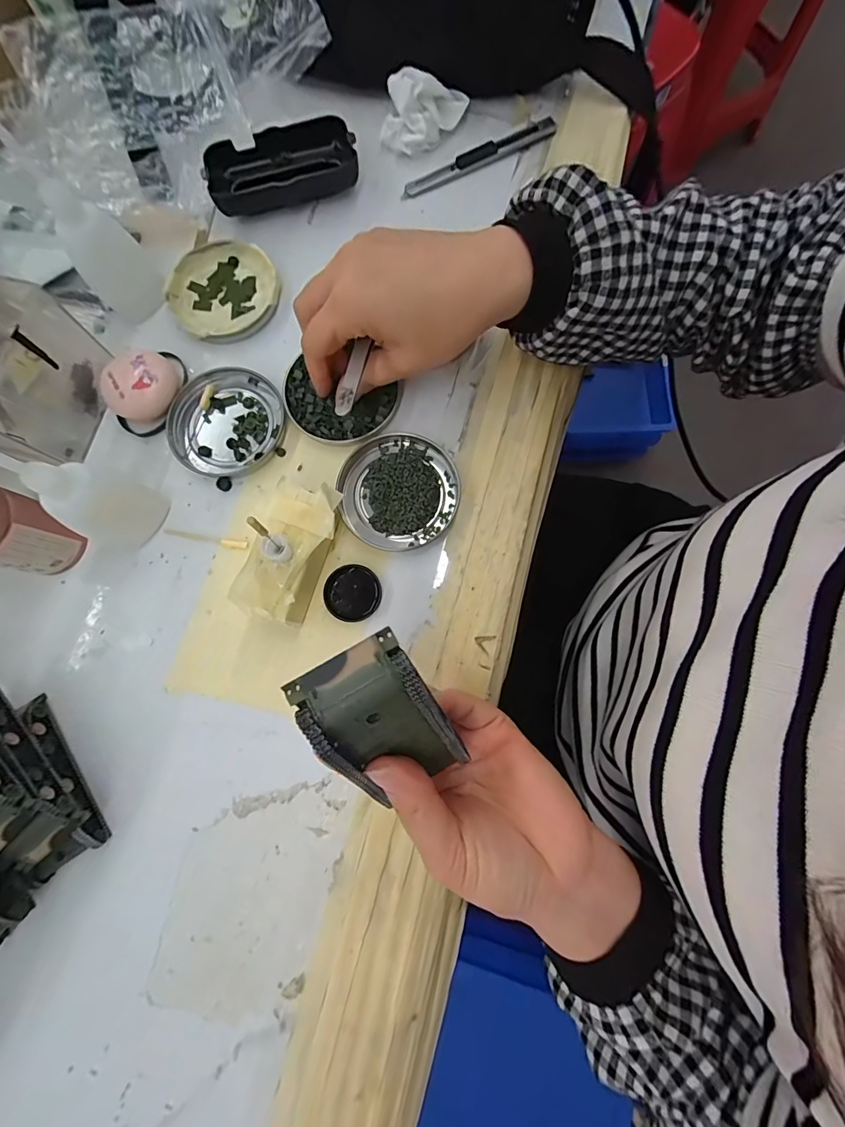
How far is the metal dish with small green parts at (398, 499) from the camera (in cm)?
28.3
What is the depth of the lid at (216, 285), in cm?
31.7
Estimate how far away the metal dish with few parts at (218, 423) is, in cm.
29.8
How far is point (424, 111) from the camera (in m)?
0.312
